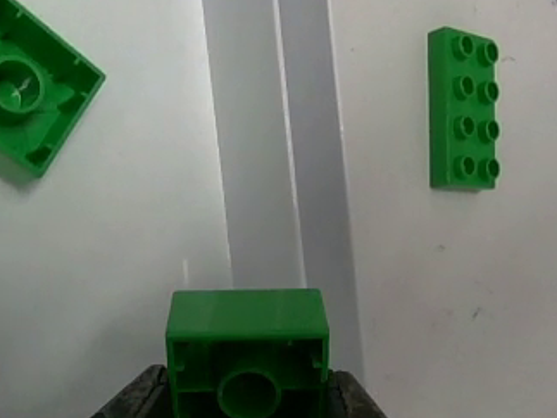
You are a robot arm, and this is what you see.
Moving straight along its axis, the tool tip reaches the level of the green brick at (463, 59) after one hundred sixty-nine millimetres.
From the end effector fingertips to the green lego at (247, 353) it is eighteen millimetres.
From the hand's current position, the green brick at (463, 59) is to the right.
